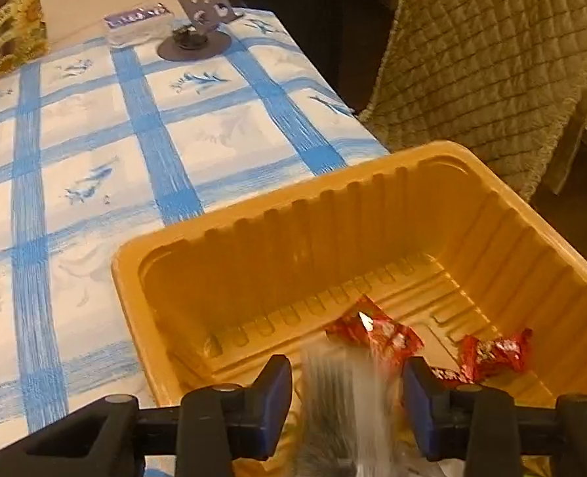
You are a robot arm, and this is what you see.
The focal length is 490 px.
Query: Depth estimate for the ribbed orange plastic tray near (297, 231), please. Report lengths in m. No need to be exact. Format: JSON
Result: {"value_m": 0.26}
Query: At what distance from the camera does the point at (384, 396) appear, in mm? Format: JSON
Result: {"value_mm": 214}
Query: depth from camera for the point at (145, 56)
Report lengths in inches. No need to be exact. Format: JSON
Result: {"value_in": 20}
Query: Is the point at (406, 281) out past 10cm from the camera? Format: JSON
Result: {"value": true}
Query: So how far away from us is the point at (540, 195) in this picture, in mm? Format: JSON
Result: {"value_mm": 1501}
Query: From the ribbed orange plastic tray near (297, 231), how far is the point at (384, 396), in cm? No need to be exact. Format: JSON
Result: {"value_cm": 10}
